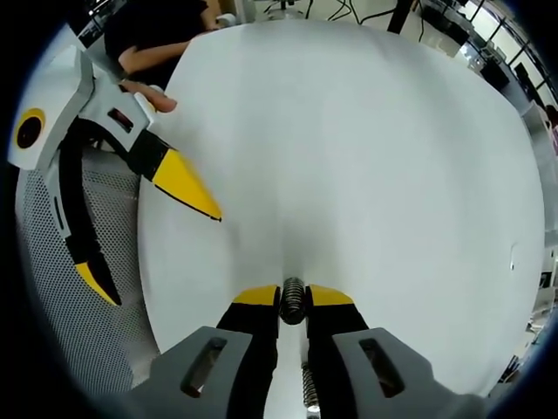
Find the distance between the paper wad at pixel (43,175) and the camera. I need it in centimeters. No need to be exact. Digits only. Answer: Not in the image.
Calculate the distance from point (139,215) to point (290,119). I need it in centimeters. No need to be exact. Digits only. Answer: 19
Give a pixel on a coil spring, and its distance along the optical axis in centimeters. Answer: (295,300), 10 cm
